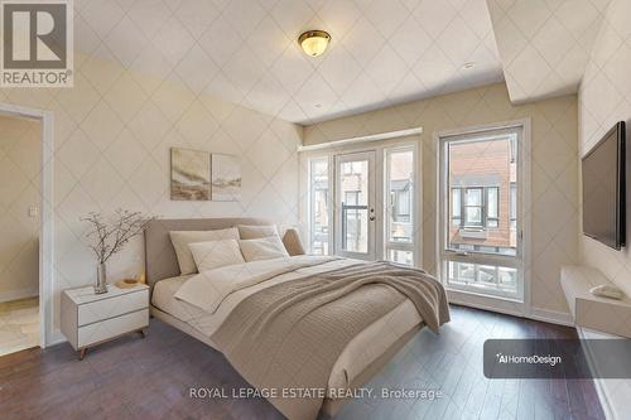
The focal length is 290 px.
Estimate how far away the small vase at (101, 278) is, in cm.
246.5
